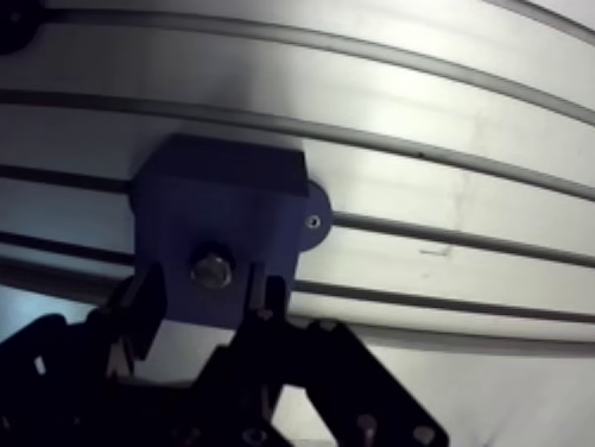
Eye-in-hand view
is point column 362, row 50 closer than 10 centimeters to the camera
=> no
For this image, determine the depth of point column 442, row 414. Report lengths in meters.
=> 0.331 meters
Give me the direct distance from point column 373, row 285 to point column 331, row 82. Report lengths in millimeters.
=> 130 millimeters
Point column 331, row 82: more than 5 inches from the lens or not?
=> yes
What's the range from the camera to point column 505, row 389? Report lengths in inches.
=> 12.7 inches
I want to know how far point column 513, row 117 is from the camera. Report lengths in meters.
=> 0.243 meters
